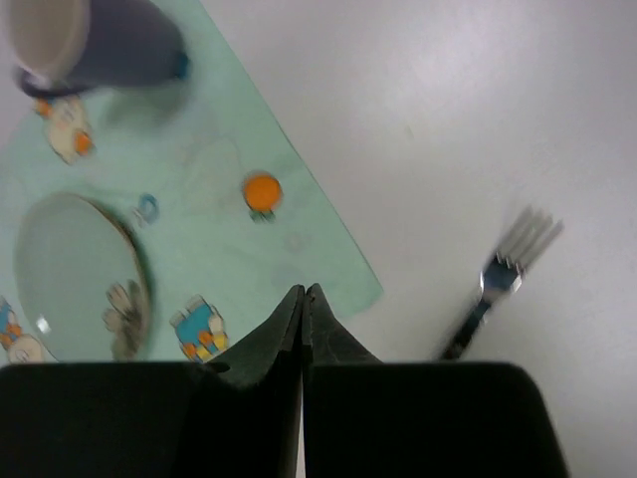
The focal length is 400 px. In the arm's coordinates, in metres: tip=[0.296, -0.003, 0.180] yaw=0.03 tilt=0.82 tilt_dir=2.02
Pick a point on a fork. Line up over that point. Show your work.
Fork: pixel (533, 229)
Where the gripper would land: (397, 239)
Error right in the image ≈ 0.089 m
Error up in the image ≈ 0.010 m
Image right, in the arm's axes = (cos(yaw), sin(yaw)) = (cos(0.03), sin(0.03)) = (1.000, 0.030)
Image up, in the arm's axes = (-sin(yaw), cos(yaw)) = (-0.030, 1.000)
Move = error right × image right + error up × image up = 0.089 × (1.000, 0.030) + 0.010 × (-0.030, 1.000) = (0.089, 0.013) m
Goal = tip + move = (0.296, -0.003) + (0.089, 0.013) = (0.385, 0.010) m
Length of the move = √(0.089² + 0.013²) = 0.090 m
Lined up before moving (within 0.02 m)? 0.090 ≥ 0.02, so no
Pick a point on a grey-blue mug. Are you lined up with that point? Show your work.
Grey-blue mug: pixel (76, 47)
Where the gripper would land: (397, 239)
Error right in the image ≈ -0.187 m
Error up in the image ≈ 0.130 m
Image right, in the arm's axes = (cos(yaw), sin(yaw)) = (cos(0.03), sin(0.03)) = (1.000, 0.030)
Image up, in the arm's axes = (-sin(yaw), cos(yaw)) = (-0.030, 1.000)
Move = error right × image right + error up × image up = -0.187 × (1.000, 0.030) + 0.130 × (-0.030, 1.000) = (-0.191, 0.124) m
Goal = tip + move = (0.296, -0.003) + (-0.191, 0.124) = (0.105, 0.121) m
Length of the move = √((-0.191)² + 0.124²) = 0.228 m
Lined up (within 0.02 m)? 0.228 ≥ 0.02, so no
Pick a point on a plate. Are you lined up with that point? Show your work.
Plate: pixel (83, 291)
Where the gripper would land: (397, 239)
Error right in the image ≈ -0.334 m
Error up in the image ≈ -0.069 m
Image right, in the arm's axes = (cos(yaw), sin(yaw)) = (cos(0.03), sin(0.03)) = (1.000, 0.030)
Image up, in the arm's axes = (-sin(yaw), cos(yaw)) = (-0.030, 1.000)
Move = error right × image right + error up × image up = -0.334 × (1.000, 0.030) + (-0.069) × (-0.030, 1.000) = (-0.332, -0.079) m
Goal = tip + move = (0.296, -0.003) + (-0.332, -0.079) = (-0.036, -0.082) m
Length of the move = √((-0.332)² + (-0.079)²) = 0.341 m
Lined up (within 0.02 m)? 0.341 ≥ 0.02, so no
